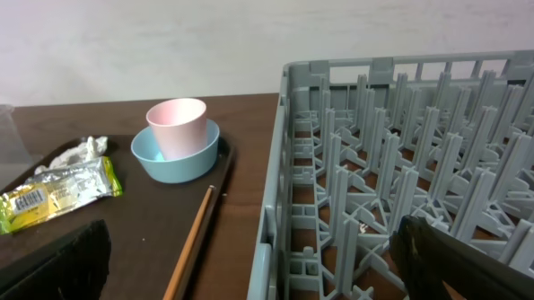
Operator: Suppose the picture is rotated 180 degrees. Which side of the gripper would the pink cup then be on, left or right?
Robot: right
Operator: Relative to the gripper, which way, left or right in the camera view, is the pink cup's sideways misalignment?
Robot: left
